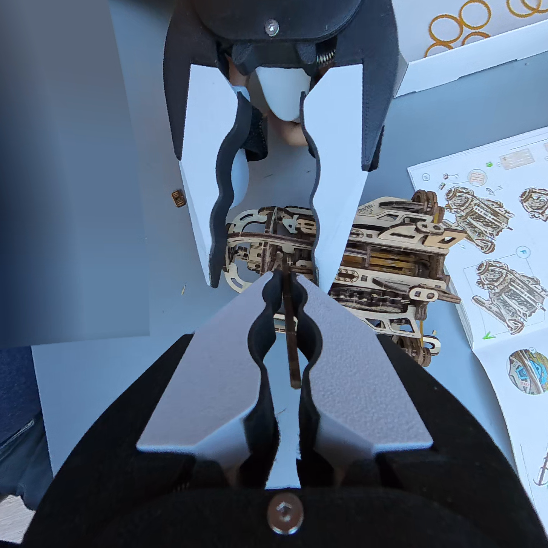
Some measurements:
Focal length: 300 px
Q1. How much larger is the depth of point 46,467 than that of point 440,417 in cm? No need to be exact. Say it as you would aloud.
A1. Twenty-seven centimetres

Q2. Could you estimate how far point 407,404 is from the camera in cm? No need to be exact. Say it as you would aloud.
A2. Seven centimetres

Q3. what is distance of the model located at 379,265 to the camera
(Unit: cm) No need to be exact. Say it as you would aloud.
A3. Seventeen centimetres

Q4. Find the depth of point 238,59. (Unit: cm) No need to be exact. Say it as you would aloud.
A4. Fourteen centimetres

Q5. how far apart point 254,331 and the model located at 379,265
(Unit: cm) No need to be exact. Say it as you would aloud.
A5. Ten centimetres

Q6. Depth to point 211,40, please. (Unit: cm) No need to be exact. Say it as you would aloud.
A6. Fourteen centimetres

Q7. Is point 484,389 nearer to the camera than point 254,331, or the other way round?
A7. Point 254,331

